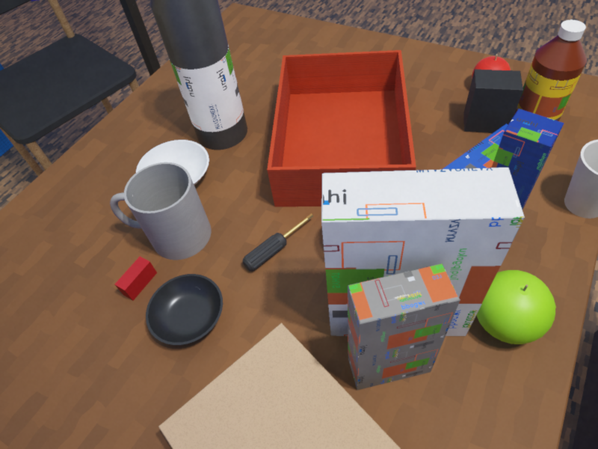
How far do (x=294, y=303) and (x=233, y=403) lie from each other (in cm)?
15.4

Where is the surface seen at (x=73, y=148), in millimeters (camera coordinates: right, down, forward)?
(-394, -133, 801)

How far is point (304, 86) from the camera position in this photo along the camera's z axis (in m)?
0.82

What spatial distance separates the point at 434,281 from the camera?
0.39 m

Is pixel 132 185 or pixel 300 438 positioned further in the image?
pixel 132 185

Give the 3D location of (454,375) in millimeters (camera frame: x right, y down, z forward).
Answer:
(174, 168, 511)

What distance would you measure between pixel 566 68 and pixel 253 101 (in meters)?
0.50

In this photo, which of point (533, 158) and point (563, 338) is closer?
point (533, 158)

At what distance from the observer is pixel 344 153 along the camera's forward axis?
0.73 m

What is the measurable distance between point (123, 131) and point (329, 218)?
0.58 meters

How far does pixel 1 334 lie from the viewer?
59.4 cm

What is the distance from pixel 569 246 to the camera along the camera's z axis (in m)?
0.60

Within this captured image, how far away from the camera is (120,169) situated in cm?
75.8

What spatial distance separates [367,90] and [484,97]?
209 mm

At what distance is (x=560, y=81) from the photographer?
653mm

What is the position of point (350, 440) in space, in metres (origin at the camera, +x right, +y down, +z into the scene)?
(0.050, 0.206, 0.437)

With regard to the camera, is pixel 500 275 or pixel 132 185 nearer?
pixel 500 275

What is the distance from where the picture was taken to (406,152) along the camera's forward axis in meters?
0.66

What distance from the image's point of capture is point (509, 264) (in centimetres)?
58.8

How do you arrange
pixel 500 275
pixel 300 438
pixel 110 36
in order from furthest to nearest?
1. pixel 110 36
2. pixel 500 275
3. pixel 300 438

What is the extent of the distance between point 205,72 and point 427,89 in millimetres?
396

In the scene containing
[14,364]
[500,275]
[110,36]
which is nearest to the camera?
[500,275]

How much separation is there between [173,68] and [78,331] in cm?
38.2
